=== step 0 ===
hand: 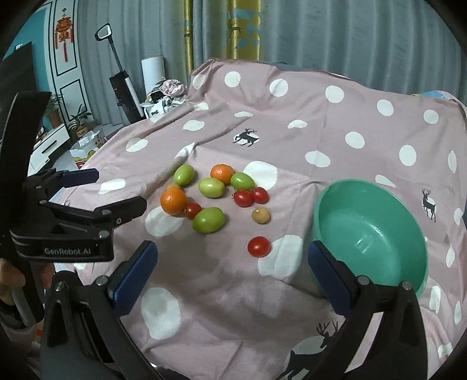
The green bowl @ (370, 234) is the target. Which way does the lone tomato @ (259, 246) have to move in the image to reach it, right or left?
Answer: right
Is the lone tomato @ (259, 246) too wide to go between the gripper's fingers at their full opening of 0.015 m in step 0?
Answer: yes
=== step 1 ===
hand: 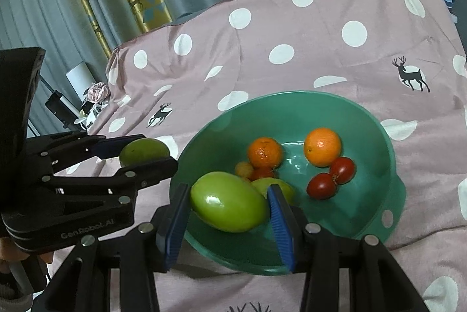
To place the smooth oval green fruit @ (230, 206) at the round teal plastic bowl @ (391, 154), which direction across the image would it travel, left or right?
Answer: right
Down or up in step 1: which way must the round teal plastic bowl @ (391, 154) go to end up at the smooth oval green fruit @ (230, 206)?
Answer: down
